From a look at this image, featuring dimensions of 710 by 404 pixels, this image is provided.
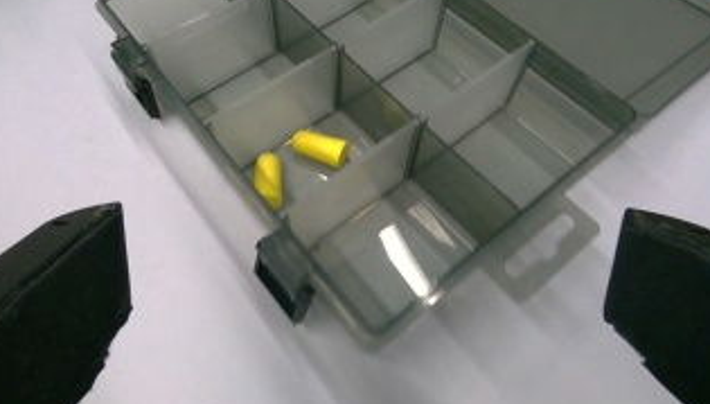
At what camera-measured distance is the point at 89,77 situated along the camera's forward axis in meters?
0.239

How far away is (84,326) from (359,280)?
0.130m

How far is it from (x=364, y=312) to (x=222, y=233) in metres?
0.067

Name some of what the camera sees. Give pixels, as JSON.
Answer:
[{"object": "box", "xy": [183, 100]}]

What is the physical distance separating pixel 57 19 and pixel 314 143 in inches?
6.94

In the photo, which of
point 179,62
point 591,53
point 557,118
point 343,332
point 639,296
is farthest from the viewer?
point 591,53

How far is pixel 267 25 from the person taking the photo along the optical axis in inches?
8.91

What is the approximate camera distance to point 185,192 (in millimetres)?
210

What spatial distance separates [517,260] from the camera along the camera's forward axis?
6.48 inches

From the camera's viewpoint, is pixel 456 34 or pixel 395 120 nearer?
pixel 395 120

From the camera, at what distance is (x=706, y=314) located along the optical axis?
74 millimetres

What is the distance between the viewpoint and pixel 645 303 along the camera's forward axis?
3.30 inches

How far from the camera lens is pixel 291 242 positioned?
15.6cm

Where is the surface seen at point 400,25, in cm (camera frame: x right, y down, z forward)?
(2.0, -7.8, 21.5)

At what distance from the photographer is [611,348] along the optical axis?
0.616 feet

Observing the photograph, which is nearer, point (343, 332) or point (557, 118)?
point (343, 332)

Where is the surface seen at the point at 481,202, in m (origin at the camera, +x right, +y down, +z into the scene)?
(0.045, 0.000, 0.179)

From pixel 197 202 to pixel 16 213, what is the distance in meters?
0.079
